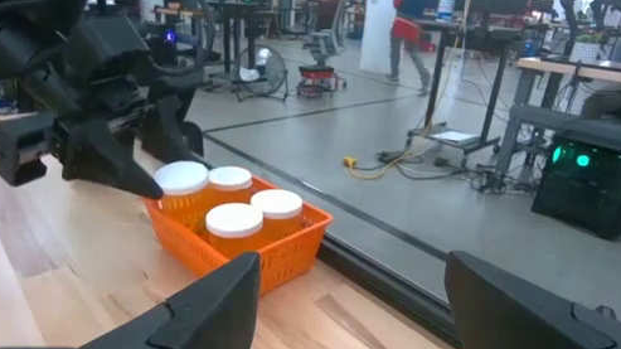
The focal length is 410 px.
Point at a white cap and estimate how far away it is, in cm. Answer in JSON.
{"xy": [279, 202], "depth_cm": 36.0}
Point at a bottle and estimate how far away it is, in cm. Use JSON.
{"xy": [233, 219], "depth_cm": 32.7}
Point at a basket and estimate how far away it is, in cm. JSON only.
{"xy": [290, 255], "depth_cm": 33.9}
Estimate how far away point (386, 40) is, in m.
4.922
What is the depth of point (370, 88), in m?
4.959
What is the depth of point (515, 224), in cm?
228.8
